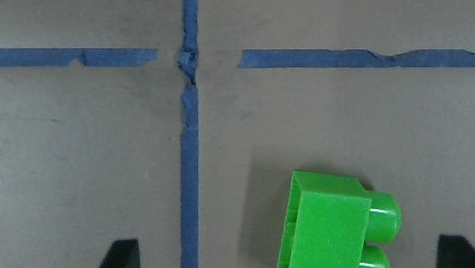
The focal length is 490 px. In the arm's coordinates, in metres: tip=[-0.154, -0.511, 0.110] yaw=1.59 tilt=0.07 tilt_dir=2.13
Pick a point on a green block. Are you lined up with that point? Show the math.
Green block: pixel (327, 264)
Spot straight below the gripper: (259, 157)
Gap right in the image ≈ 0.033 m
Gap up in the image ≈ -0.051 m
Image right, in the arm's axes = (cos(yaw), sin(yaw)) = (cos(1.59), sin(1.59)) = (-0.019, 1.000)
Image up, in the arm's axes = (-sin(yaw), cos(yaw)) = (-1.000, -0.019)
Move = gap right × image right + gap up × image up = 0.033 × (-0.019, 1.000) + (-0.051) × (-1.000, -0.019) = (0.050, 0.034) m
Goal = tip + move = (-0.154, -0.511) + (0.050, 0.034) = (-0.104, -0.477) m
Length of the move = √(0.050² + 0.034²) = 0.060 m
Lined up (within 0.02 m)? 0.060 ≥ 0.02, so no
